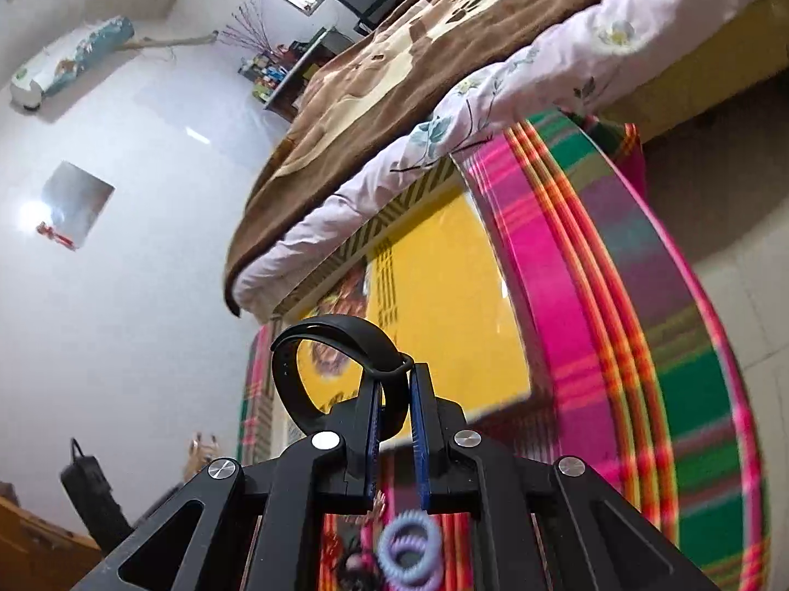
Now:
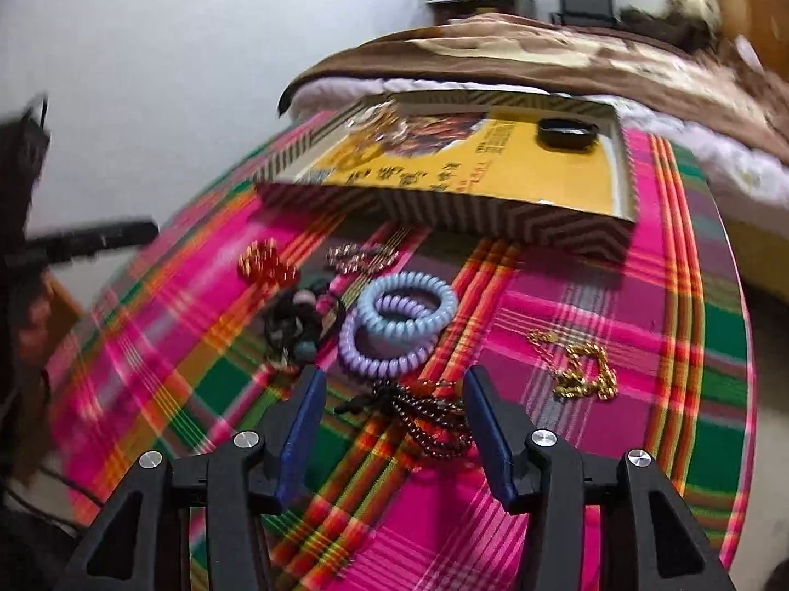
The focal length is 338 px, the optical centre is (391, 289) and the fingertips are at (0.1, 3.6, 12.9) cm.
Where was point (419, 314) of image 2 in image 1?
[420, 548]
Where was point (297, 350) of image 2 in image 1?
out of view
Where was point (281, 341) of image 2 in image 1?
out of view
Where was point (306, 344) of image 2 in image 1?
out of view
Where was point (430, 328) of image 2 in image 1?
[432, 562]
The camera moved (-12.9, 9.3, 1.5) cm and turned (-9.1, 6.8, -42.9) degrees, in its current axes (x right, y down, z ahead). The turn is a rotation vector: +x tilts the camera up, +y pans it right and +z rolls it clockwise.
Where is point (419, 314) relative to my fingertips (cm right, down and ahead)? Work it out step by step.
Same point in image 1: (420, 548)
Lens distortion: too large to triangulate
Depth by eye ≈ 17.9 cm
Right of the camera = (x - centre x) * depth / focal length = (419 - 391) * 17.9 / 338 = 1.5 cm
Down from the camera = (y - centre y) * depth / focal length = (314 - 289) * 17.9 / 338 = 1.3 cm
From the fingertips = (right, down, depth) - fingertips = (1.5, 1.3, 17.9) - (0.1, 3.6, 12.9) = (1.4, -2.3, 5.0) cm
Would closing now pinch that exact spot? no
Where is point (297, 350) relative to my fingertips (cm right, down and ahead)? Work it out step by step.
Same point in image 1: out of view, so can't triangulate
Depth by eye ≈ 17.4 cm
Right of the camera ≈ -5.1 cm
Down from the camera ≈ 3.3 cm
From the fingertips = (right, down, depth) - fingertips = (-5.1, 3.3, 17.4) - (0.1, 3.6, 12.9) = (-5.2, -0.3, 4.5) cm
Would closing now pinch that exact spot? no
